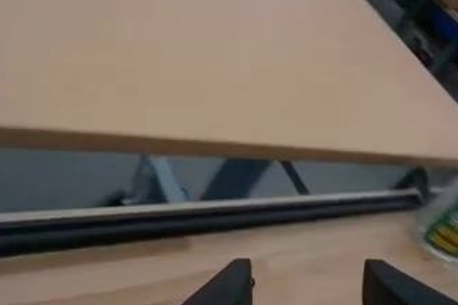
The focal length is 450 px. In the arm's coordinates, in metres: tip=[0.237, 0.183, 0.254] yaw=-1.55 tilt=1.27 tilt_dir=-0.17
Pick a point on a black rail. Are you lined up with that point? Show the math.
Black rail: pixel (133, 216)
Spot straight below the gripper: below the image
Error right in the image ≈ -0.025 m
Error up in the image ≈ 0.230 m
Image right, in the arm's axes = (cos(yaw), sin(yaw)) = (cos(-1.55), sin(-1.55)) = (0.021, -1.000)
Image up, in the arm's axes = (-sin(yaw), cos(yaw)) = (1.000, 0.021)
Move = error right × image right + error up × image up = -0.025 × (0.021, -1.000) + 0.230 × (1.000, 0.021) = (0.229, 0.030) m
Goal = tip + move = (0.237, 0.183) + (0.229, 0.030) = (0.466, 0.213) m
Length of the move = √(0.229² + 0.030²) = 0.231 m
Lined up (within 0.02 m)? 0.231 ≥ 0.02, so no
